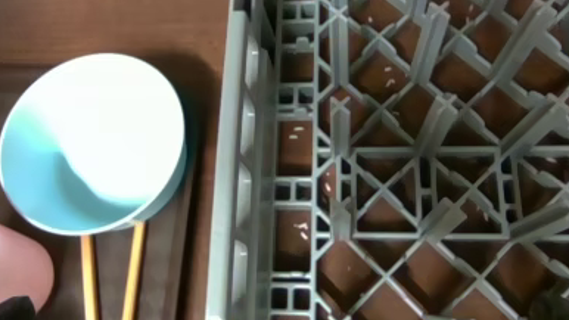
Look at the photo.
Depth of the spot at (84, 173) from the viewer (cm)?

33.5 cm

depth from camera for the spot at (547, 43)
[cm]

31.6 cm

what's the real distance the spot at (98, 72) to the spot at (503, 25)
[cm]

27.9 cm

